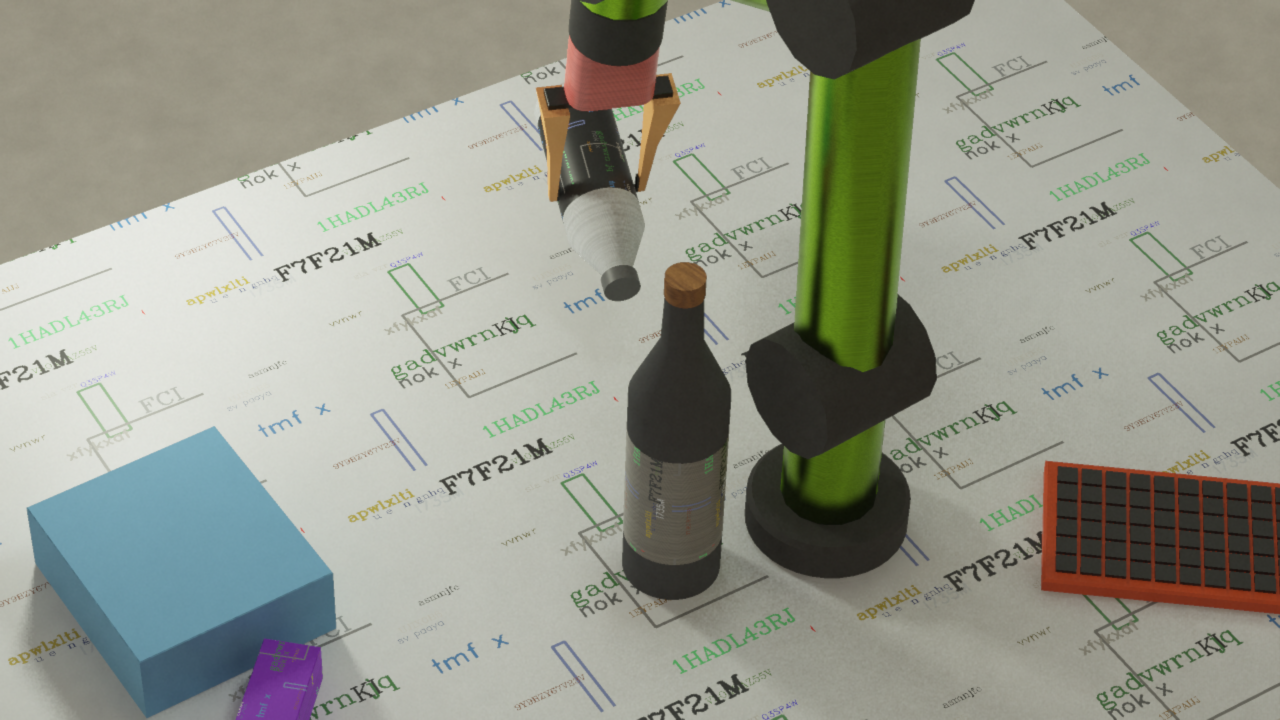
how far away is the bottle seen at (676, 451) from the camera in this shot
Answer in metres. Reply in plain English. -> About 2.28 m.
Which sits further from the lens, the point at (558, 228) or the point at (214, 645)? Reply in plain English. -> Looks like the point at (558, 228).
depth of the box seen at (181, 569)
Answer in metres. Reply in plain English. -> That's 2.32 m.
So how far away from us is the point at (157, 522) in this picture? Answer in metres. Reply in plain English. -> 2.35 m or so.
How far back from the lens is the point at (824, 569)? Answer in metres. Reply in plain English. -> Roughly 2.40 m.
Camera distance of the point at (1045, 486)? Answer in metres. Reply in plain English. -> The camera is 2.47 m from the point at (1045, 486).
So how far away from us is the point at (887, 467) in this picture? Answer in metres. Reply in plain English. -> 2.45 m or so.
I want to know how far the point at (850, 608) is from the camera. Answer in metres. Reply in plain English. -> I'd estimate 2.39 m.
